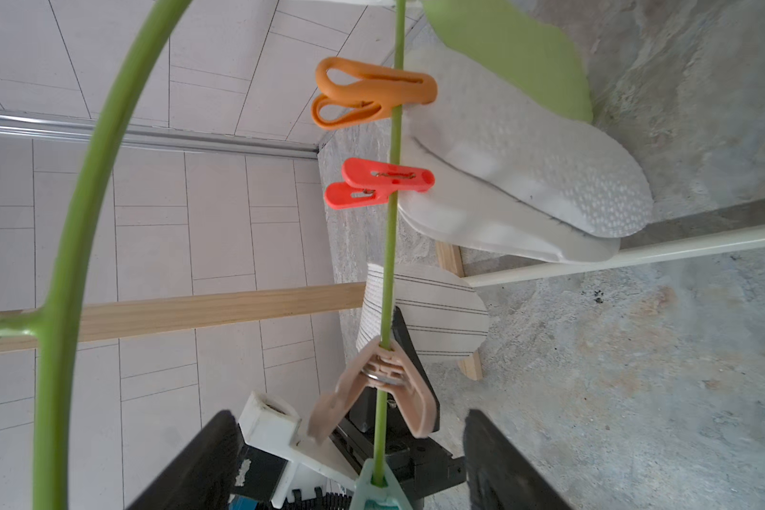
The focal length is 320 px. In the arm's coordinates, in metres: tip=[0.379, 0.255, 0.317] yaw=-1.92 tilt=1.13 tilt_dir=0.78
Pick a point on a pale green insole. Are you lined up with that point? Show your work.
Pale green insole: pixel (495, 38)
Where the gripper would land if lowered straight down: (714, 304)
Gap right in the image ~ -0.051 m
Gap up in the image ~ 0.154 m
Image right, in the arm's axes = (cos(yaw), sin(yaw)) = (cos(-1.92), sin(-1.92)) = (-0.342, -0.940)
Image up, in the arm's axes = (-sin(yaw), cos(yaw)) = (0.940, -0.342)
Move = gap right * image right + gap up * image up = -0.051 * (-0.342, -0.940) + 0.154 * (0.940, -0.342) = (0.162, -0.005) m
Goal = tip + move = (0.379, 0.255) + (0.162, -0.005) = (0.541, 0.250) m
Distance to move = sqrt(0.162**2 + (-0.005)**2) = 0.162 m
Lined up (within 0.02 m)? 0.162 >= 0.02, so no
